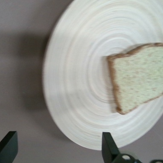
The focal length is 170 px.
In gripper-forward terms, how far away is the plate at pixel (85, 71) from the tips? A rough figure will do. Use a full sentence.
Answer: The plate at pixel (85, 71) lies ahead of the gripper tips, along the gripper axis, by 0.13 m.
Robot, how far forward along the approach axis is the bread at pixel (143, 77) from your fingertips? A rough figure will do. Use a full sentence.
Answer: The axial distance from the jaws to the bread at pixel (143, 77) is 0.16 m.
Would a move to the left bring the gripper in line with the bread at pixel (143, 77)? Reply YES or NO.
Answer: NO
vertical offset of the bread at pixel (143, 77) from the tool axis in the gripper's frame? A rough figure will do. Use a full sentence.
Answer: In the gripper's frame, the bread at pixel (143, 77)'s up/down displacement from the approach line is 0.06 m up.
From what the wrist cam shows, up or down to be dead-on the plate at pixel (85, 71)? Use a full sentence.
Answer: For the fingers to point right at the plate at pixel (85, 71), the wrist-cam view says move up.
